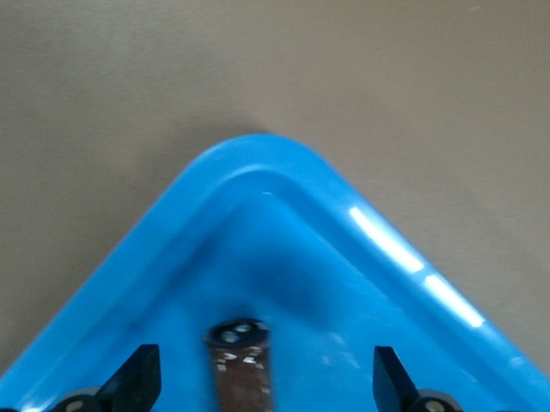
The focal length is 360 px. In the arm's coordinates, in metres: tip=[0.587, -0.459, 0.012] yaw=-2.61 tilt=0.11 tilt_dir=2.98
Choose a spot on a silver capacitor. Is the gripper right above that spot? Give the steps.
Silver capacitor: at (242, 388)
Where the gripper would land: (266, 365)
Gap right in the image ≈ -0.011 m
Gap up in the image ≈ -0.004 m
Image right, in the arm's axes = (cos(yaw), sin(yaw)) = (cos(-2.61), sin(-2.61)) = (-0.862, -0.507)
Image up, in the arm's axes = (-sin(yaw), cos(yaw)) = (0.507, -0.862)
Move = gap right × image right + gap up × image up = -0.011 × (-0.862, -0.507) + (-0.004) × (0.507, -0.862) = (0.007, 0.009) m
Target = tip + move = (0.587, -0.459) + (0.007, 0.009) = (0.594, -0.450) m
Distance to move = √(0.007² + 0.009²) = 0.011 m
Lined up (within 0.02 m)? 0.011 < 0.02, so yes
